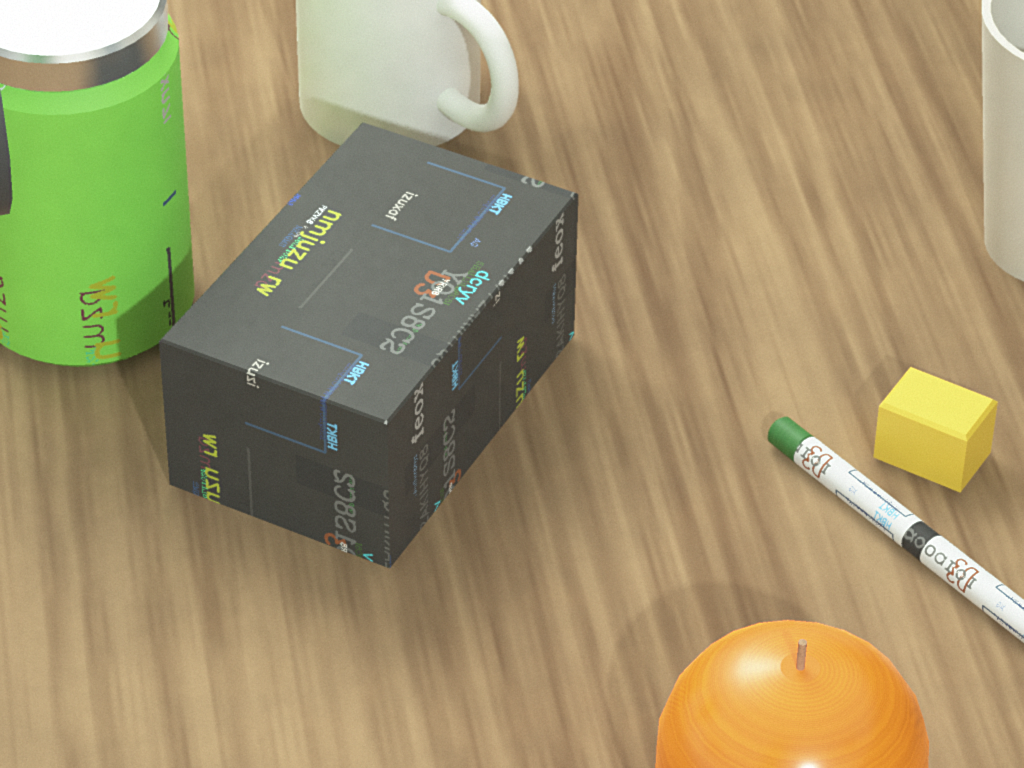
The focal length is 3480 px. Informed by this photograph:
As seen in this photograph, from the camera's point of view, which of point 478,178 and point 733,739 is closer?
point 733,739

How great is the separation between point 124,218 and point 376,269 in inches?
3.42

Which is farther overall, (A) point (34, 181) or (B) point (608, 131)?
(B) point (608, 131)

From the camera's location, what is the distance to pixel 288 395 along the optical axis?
3.571 ft

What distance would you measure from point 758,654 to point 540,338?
8.41 inches

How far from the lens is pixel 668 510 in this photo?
113.9cm

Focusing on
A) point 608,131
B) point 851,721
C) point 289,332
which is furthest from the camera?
point 608,131

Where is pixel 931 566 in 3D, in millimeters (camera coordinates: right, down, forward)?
(134, 58, 1113)

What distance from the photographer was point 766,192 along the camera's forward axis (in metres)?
1.26

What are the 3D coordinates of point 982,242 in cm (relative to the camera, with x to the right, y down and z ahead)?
(16.8, -5.1, 124.5)

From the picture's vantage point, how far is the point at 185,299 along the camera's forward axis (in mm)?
1195

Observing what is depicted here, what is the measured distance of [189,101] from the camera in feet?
4.27

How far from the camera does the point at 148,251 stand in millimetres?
1161

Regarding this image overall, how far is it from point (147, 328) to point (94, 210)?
0.06m

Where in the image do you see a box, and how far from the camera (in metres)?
[370, 342], 1.102 metres

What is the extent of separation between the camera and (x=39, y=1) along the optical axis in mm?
1123

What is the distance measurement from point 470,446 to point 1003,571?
178 mm

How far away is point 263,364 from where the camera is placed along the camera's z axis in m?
1.09
